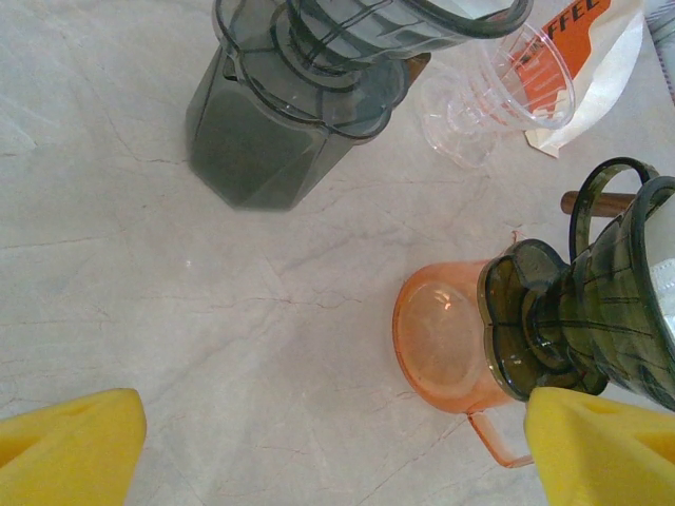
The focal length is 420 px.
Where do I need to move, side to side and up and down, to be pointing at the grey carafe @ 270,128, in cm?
2.8cm to the left and 4.2cm up
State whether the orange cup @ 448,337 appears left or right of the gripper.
right
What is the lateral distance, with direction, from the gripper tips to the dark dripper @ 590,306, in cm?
10.4cm to the right
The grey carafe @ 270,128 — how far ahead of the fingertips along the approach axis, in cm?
12.2cm
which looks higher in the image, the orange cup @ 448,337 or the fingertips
the orange cup @ 448,337
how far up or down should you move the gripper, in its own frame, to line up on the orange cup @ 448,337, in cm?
10.9cm down
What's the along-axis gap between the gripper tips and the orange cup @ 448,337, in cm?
16.9cm
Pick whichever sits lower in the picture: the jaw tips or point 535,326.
the jaw tips
